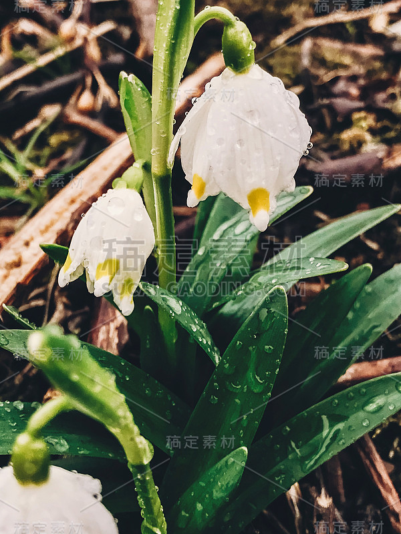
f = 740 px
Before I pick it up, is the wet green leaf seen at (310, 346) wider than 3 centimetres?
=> no
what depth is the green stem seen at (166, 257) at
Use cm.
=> It's roughly 11.9 centimetres from the lens.
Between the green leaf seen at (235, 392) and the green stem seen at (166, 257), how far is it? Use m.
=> That's roughly 0.025 metres.
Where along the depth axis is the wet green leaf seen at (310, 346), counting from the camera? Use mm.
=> The camera is 132 millimetres from the wet green leaf seen at (310, 346).
